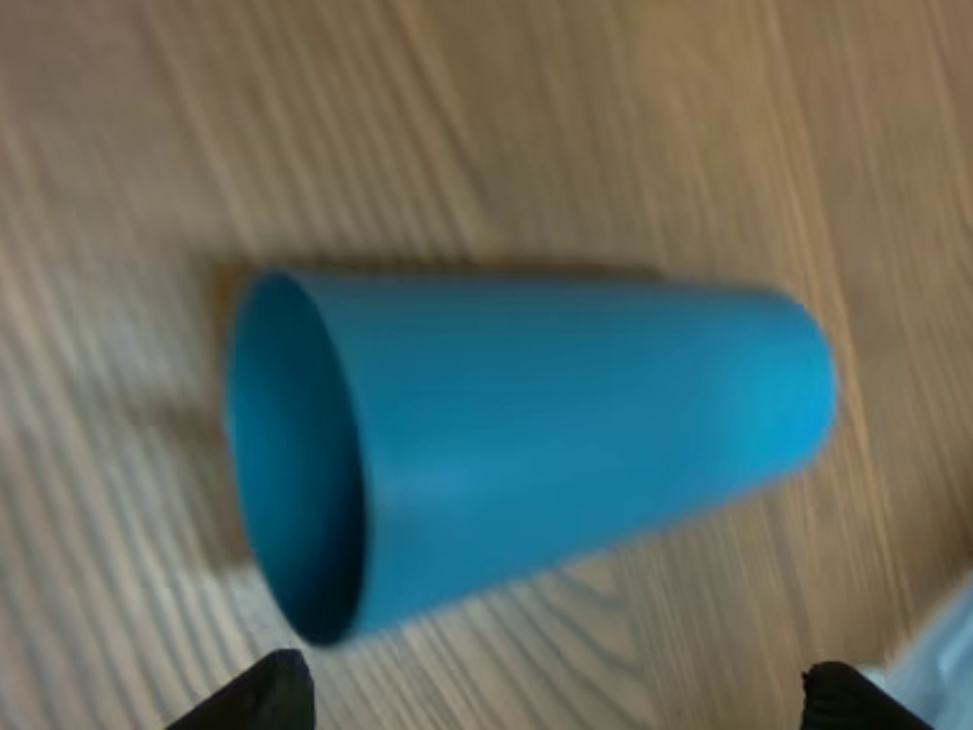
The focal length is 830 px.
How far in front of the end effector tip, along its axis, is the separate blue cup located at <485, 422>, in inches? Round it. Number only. 4
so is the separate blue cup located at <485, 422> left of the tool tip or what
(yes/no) Yes.
